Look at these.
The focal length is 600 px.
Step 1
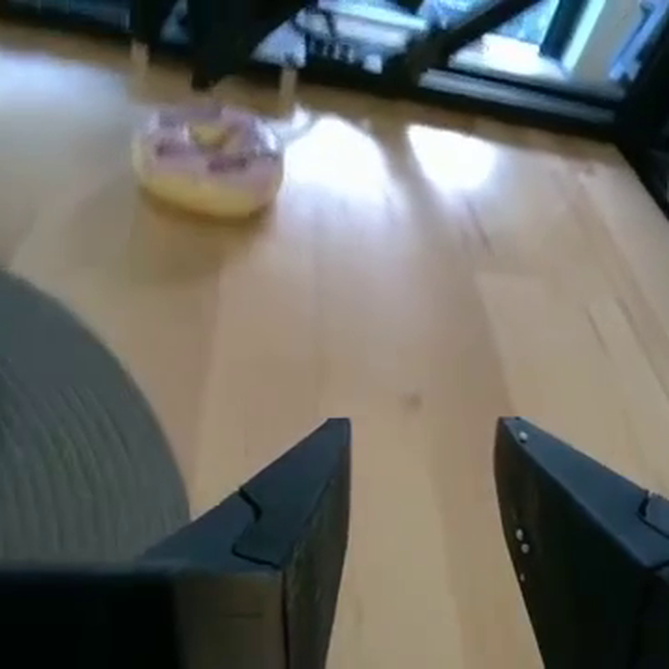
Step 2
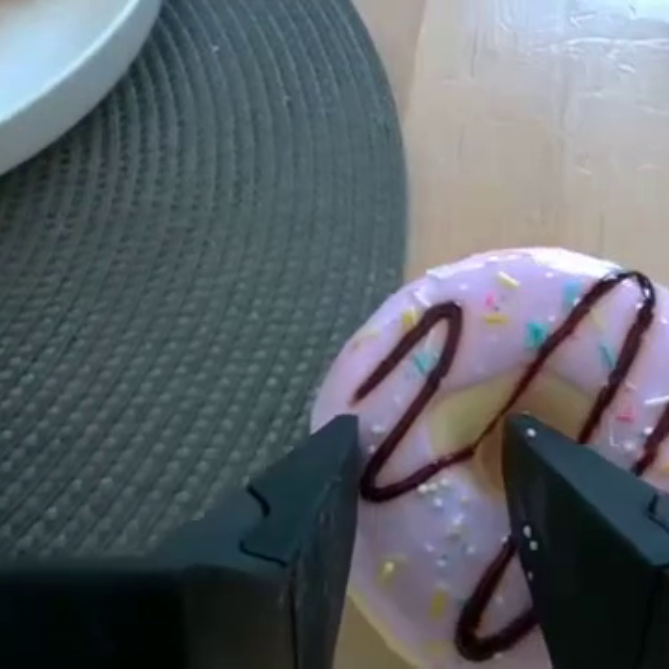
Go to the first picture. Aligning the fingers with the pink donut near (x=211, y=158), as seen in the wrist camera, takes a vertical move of 3.7 cm up.
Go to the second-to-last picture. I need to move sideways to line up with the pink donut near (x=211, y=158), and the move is 10.0 cm left.
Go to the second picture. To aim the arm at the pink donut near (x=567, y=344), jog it 2.3 cm right and 1.9 cm up.
